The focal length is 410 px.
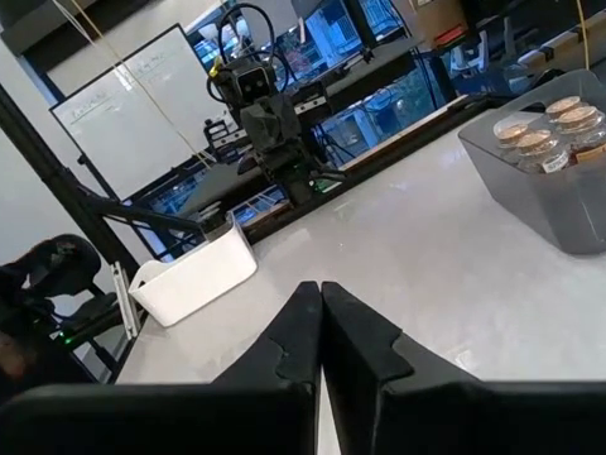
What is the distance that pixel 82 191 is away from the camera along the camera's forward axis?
0.697 meters

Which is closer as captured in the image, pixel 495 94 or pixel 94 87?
pixel 495 94

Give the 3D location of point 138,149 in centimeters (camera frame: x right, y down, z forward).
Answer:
(-108.5, -51.1, 264.7)

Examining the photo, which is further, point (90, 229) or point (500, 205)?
point (90, 229)

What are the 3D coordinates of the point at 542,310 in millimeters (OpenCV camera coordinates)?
(173, 60, 304)

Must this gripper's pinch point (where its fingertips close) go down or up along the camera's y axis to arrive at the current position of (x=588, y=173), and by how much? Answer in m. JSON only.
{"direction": "up", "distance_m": 0.056}

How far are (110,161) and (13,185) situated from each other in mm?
574

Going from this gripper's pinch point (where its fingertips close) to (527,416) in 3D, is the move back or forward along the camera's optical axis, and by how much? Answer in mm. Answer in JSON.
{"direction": "back", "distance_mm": 73}

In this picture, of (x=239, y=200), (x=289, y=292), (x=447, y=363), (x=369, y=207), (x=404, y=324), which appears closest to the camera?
(x=447, y=363)

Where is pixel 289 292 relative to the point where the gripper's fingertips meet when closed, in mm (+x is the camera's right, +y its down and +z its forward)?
(-23, 65, 420)

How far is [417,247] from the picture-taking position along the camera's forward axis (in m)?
0.464

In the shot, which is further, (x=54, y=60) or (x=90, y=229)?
(x=54, y=60)

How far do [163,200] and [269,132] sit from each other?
7.795 feet

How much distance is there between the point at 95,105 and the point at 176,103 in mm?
508

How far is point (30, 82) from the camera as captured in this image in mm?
2496

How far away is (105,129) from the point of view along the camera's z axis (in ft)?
8.484

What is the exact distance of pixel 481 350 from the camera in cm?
30.0

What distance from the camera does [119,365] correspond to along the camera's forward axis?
2.014ft

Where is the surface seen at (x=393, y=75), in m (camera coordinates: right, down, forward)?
(0.238, -0.403, 1.099)

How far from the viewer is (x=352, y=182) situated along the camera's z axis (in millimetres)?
774

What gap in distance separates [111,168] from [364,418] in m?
2.911

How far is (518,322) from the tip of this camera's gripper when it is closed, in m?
0.251

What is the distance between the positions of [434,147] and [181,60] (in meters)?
2.280

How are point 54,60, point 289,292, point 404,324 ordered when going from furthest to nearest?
point 54,60
point 289,292
point 404,324

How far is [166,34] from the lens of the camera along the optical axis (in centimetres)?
251.1

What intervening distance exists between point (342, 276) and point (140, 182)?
8.231ft

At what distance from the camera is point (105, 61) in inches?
99.74
